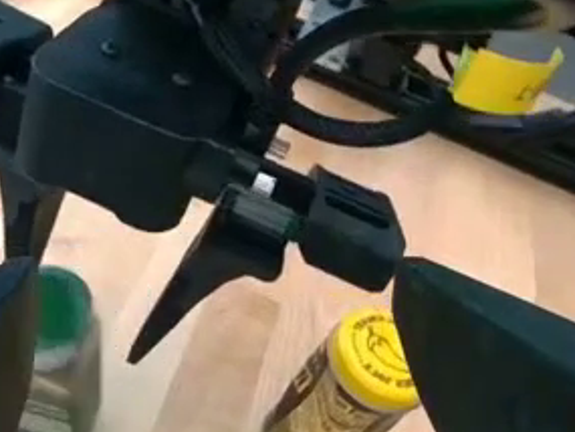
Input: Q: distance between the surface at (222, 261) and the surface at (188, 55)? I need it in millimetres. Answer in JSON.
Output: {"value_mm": 72}
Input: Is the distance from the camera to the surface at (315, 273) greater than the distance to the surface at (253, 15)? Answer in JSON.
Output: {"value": true}
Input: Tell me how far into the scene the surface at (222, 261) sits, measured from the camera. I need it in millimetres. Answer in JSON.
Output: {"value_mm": 218}
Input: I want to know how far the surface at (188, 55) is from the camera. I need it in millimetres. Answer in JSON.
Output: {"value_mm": 177}
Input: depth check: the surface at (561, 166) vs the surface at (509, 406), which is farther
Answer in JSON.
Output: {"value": "surface at (561, 166)"}
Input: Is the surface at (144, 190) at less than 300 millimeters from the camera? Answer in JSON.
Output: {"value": true}
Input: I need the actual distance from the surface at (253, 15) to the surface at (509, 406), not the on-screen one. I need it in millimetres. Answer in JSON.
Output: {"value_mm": 137}
